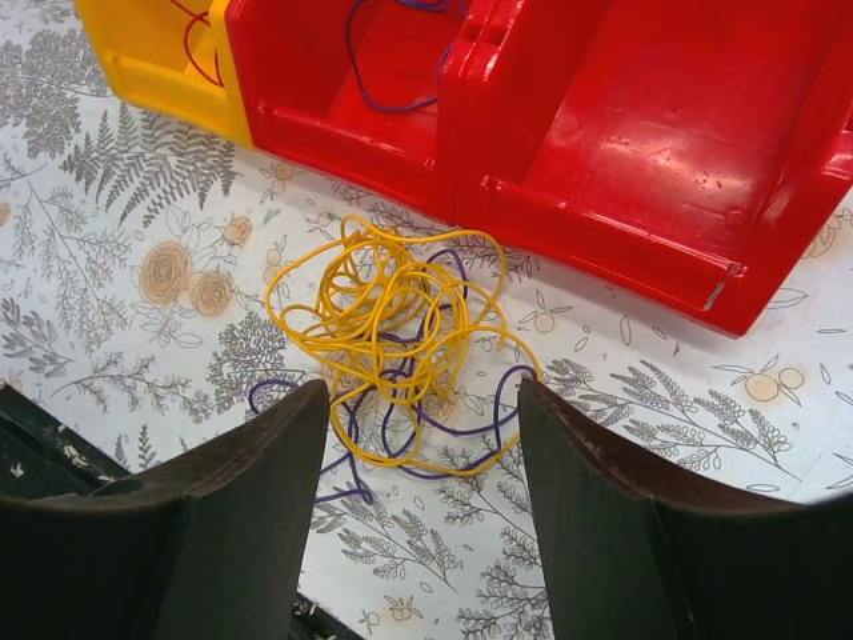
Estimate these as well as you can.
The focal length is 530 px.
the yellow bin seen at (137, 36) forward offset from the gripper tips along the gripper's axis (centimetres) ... 23.6
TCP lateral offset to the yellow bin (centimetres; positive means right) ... -16.5
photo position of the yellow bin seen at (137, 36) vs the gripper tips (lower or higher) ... higher
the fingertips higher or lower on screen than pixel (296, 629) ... higher
